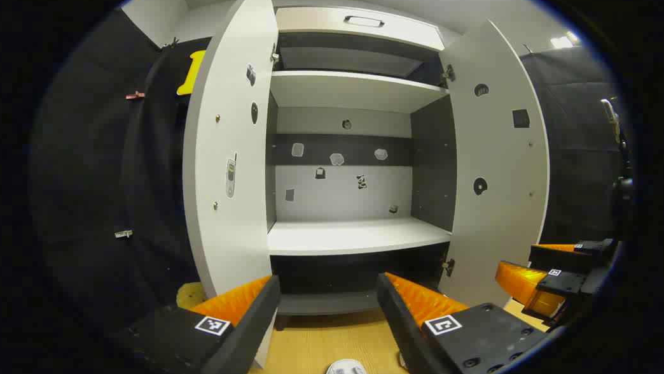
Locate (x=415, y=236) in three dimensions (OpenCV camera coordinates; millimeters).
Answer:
(211, 143, 470)

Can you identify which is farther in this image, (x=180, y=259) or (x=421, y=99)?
(x=180, y=259)

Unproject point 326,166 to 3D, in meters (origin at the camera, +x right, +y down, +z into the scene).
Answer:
(-0.018, -0.079, 0.690)

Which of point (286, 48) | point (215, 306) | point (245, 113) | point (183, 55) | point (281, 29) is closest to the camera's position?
point (215, 306)

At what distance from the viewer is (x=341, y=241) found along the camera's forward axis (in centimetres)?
46.1

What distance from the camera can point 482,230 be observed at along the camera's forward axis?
347mm

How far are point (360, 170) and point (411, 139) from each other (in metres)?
0.244

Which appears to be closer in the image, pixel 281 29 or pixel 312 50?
pixel 281 29

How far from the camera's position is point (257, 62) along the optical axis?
28.3 centimetres

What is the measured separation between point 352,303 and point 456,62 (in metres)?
0.782

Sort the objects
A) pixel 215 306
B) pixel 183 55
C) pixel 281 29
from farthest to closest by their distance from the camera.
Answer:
pixel 183 55
pixel 281 29
pixel 215 306

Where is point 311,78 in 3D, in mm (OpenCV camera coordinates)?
(-51, -314, 448)

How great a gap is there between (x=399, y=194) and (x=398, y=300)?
2.102 feet

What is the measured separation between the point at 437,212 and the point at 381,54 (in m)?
0.606

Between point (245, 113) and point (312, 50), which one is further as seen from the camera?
point (312, 50)

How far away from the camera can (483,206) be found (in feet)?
1.161

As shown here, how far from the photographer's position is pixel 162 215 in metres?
0.643

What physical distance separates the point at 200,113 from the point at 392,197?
66.8cm

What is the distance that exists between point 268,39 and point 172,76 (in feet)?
2.501

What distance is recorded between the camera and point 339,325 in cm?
46.2

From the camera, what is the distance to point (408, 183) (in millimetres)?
710

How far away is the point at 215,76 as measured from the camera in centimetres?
14.9

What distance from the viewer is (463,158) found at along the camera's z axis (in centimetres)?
42.6
